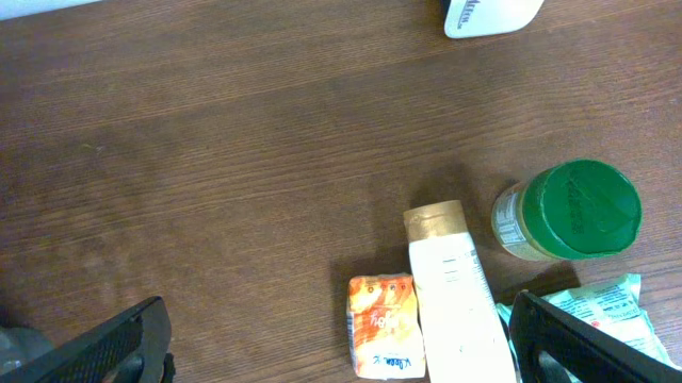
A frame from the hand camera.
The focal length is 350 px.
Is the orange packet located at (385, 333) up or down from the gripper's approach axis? Move down.
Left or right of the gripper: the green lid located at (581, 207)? Looks like right.
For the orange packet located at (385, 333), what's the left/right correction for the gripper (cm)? Estimate: 3.3 centimeters right.
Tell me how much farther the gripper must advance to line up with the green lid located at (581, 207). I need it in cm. 12.9 centimeters along the approach axis.
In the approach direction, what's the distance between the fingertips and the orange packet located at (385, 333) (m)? Around 0.118 meters forward.
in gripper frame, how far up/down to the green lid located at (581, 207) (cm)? It's 3.6 centimeters down.
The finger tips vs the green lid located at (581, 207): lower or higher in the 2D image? In the 2D image, the finger tips appear lower than the green lid located at (581, 207).
